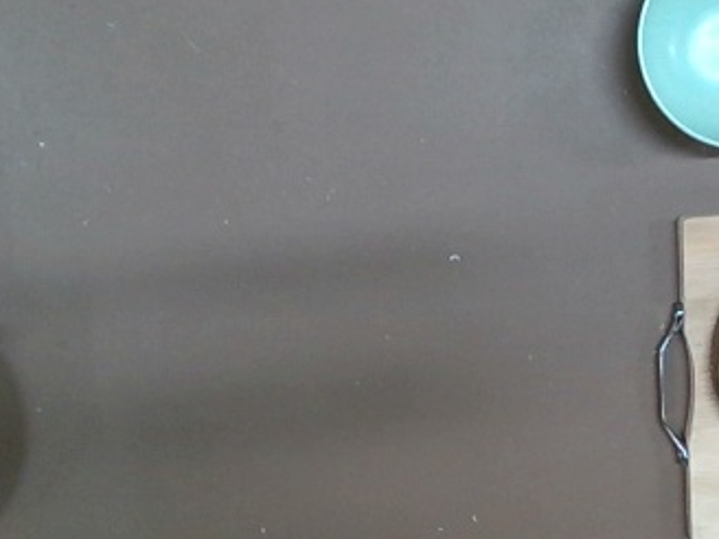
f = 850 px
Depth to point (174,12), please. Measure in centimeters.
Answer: 58.9 centimeters
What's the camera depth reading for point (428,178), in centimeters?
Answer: 57.9 centimeters
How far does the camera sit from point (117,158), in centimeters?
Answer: 61.1 centimeters
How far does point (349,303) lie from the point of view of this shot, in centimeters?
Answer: 60.1 centimeters
